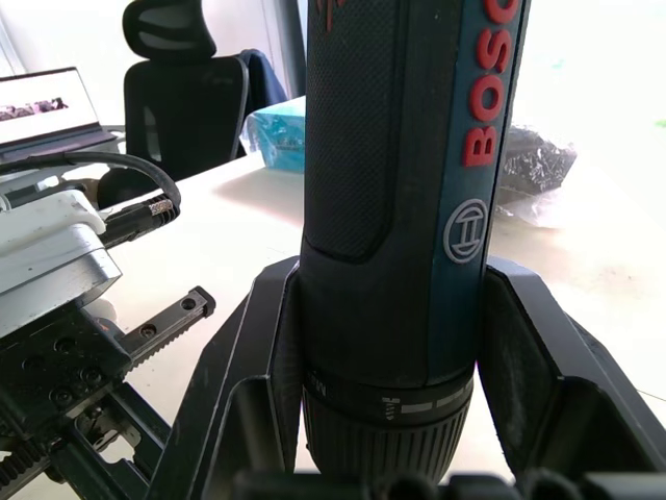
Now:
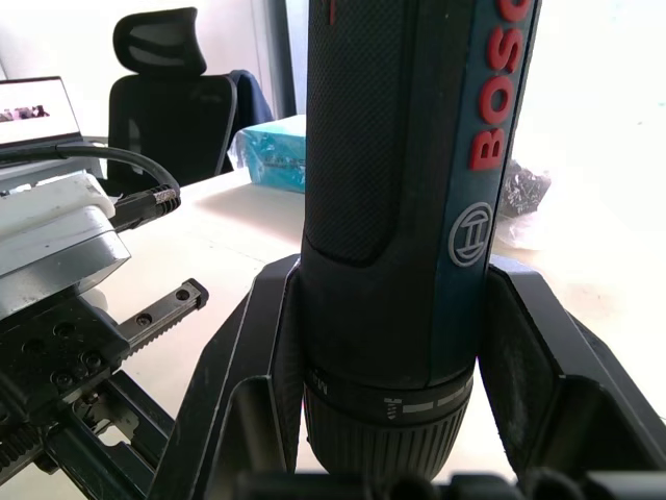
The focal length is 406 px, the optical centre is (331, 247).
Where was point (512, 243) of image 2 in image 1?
[534, 222]
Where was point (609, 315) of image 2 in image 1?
[639, 297]
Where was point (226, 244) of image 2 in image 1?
[240, 233]
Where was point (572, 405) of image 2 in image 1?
on the gripper
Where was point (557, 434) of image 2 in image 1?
on the gripper
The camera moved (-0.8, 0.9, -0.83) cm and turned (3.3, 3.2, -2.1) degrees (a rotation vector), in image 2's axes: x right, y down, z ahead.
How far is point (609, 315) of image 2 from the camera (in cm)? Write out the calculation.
In image 1: (639, 297)
Lens distortion: too large to triangulate
Depth ≈ 30.6 cm
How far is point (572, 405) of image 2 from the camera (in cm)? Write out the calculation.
In image 1: it moves with the camera, so can't triangulate
Depth ≈ 5.9 cm
